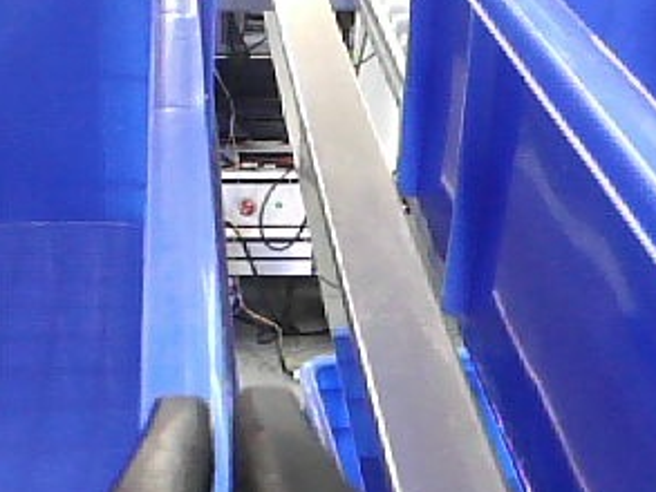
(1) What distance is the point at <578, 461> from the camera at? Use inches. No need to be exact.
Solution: 14 in.
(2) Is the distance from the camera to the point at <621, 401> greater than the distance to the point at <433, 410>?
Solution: Nope.
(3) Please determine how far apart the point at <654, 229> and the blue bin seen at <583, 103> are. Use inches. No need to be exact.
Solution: 2 in.
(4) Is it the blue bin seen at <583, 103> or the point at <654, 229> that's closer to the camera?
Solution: The point at <654, 229>.
